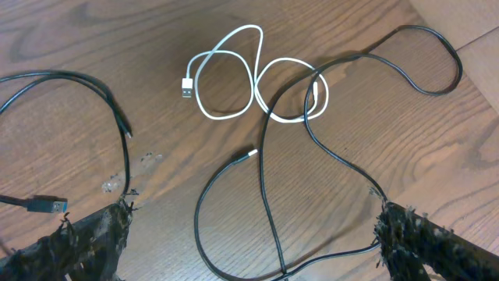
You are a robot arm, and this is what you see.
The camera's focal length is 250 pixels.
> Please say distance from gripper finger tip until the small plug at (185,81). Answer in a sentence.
The small plug at (185,81) is 28.5 cm away.
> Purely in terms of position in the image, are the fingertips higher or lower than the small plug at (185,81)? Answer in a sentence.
In the image, the fingertips appear lower than the small plug at (185,81).
